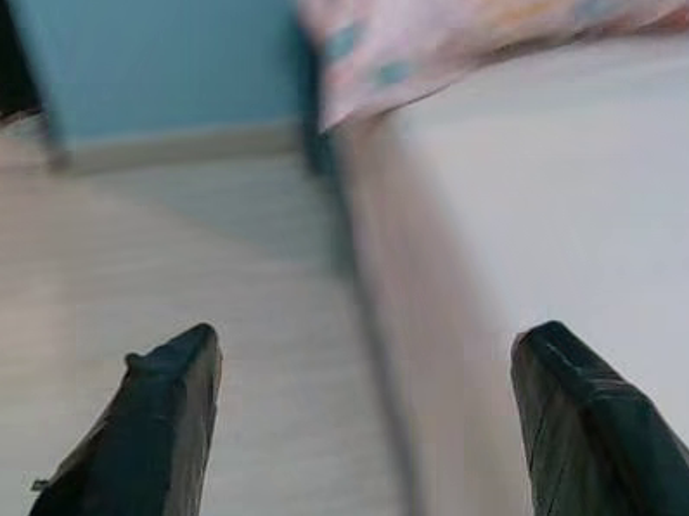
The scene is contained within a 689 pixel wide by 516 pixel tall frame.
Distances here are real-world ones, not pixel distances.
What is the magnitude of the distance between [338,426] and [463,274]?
1.547 feet

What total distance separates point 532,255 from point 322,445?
1.602ft

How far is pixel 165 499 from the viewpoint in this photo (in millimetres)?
66

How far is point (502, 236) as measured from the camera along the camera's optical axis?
53.6 centimetres

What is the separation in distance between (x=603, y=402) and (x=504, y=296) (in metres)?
0.424

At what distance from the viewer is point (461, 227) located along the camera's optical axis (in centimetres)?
54.3

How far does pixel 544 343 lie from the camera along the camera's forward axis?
100 mm

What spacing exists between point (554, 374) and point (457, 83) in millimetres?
612

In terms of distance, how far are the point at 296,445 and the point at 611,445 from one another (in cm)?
86.8

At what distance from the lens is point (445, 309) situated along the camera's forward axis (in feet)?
1.736

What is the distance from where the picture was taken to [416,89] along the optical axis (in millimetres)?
655

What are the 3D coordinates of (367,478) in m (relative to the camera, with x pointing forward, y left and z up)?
(0.884, -0.029, -0.279)

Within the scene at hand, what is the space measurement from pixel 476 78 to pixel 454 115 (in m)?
0.062

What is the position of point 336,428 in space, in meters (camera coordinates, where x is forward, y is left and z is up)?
(0.926, 0.011, -0.226)

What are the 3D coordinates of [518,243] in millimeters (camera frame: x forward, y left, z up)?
(530, -128, 11)

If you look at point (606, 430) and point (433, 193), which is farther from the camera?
point (433, 193)

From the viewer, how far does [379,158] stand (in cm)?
66.9

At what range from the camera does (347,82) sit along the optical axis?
640 millimetres

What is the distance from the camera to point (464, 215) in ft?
1.809
